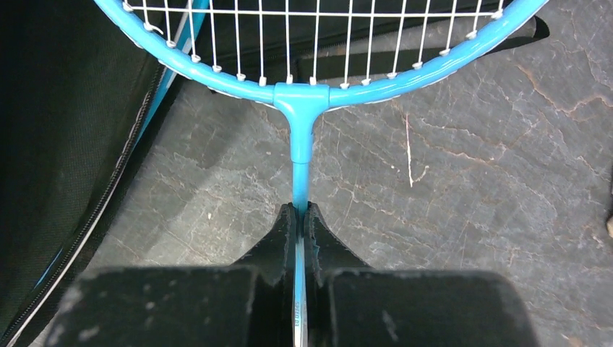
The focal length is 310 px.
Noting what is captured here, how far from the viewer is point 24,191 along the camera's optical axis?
224 mm

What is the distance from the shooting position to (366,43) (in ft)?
0.864

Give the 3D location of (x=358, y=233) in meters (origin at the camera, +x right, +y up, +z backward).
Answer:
(0.051, -0.056, -0.297)

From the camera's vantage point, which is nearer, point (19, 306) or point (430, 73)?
point (430, 73)

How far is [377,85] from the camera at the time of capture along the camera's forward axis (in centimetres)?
11.3

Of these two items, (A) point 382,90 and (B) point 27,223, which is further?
(B) point 27,223

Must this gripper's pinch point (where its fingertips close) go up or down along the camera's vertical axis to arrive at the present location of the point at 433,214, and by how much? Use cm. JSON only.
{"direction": "down", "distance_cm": 2.2}

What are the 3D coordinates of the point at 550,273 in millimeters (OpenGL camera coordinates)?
(273, -110, -344)

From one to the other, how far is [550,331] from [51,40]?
0.552m

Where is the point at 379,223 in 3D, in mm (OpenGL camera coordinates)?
(72, -47, -299)

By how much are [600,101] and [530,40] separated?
106 millimetres

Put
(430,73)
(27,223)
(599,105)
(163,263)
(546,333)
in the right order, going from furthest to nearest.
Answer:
1. (546,333)
2. (599,105)
3. (163,263)
4. (27,223)
5. (430,73)

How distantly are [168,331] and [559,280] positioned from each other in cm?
44.7

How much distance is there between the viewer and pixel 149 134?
25.1 centimetres

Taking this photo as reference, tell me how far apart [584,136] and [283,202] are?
0.313m

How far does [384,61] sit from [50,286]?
31.9cm

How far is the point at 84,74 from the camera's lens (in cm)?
21.8

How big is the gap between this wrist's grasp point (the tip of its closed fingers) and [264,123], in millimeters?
133

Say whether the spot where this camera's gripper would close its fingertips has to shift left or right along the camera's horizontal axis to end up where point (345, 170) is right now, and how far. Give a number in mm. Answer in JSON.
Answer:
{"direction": "right", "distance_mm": 39}

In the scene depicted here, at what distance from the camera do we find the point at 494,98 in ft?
0.960

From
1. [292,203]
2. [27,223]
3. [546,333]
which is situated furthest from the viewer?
[546,333]

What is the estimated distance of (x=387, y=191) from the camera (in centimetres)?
29.3

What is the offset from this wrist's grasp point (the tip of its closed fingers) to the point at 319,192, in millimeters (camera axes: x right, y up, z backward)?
(14, 0, -134)

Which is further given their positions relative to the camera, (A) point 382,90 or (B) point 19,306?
(B) point 19,306

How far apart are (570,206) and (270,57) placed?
34.6 cm

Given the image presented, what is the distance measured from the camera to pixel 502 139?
0.993 feet

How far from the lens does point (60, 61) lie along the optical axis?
0.214 meters
